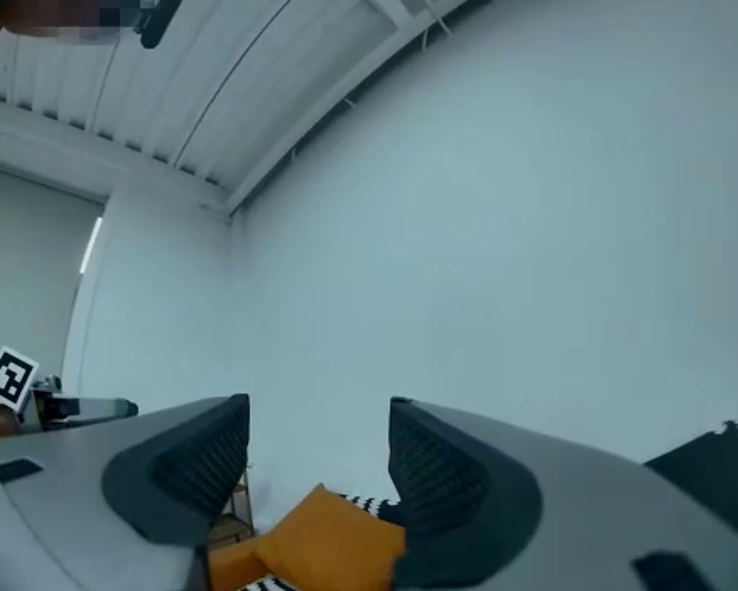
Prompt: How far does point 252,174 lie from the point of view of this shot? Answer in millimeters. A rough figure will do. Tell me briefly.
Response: The camera is 1714 millimeters from point 252,174.

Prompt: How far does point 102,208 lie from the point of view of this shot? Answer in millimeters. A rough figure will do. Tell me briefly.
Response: The camera is 1157 millimeters from point 102,208.

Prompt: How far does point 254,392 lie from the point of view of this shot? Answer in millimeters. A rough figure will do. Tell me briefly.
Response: The camera is 1398 millimeters from point 254,392.

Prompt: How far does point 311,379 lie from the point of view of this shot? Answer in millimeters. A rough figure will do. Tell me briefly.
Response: The camera is 1182 millimeters from point 311,379.

